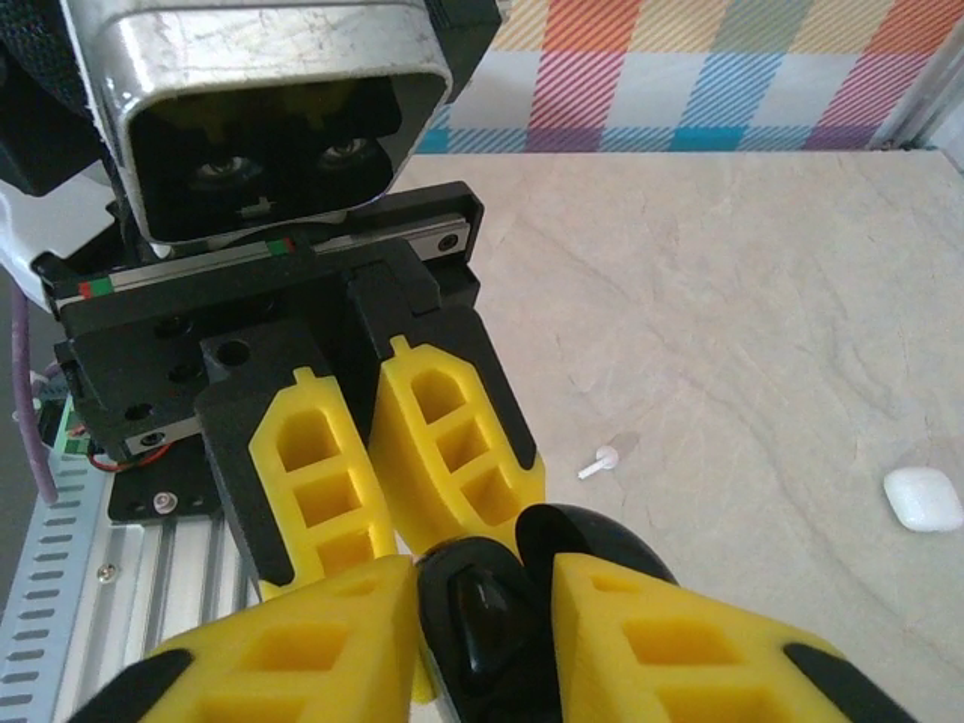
Suppose the lens is sharp at the distance of the white earbud near x=600, y=464. Is the black earbud near x=497, y=625 blurry from being behind the focus or in front of the focus?
in front of the focus

If the gripper always grabs whichever remaining object is closest to the camera, would it grab the white earbud near x=600, y=464 later than the black earbud near x=497, y=625?
yes

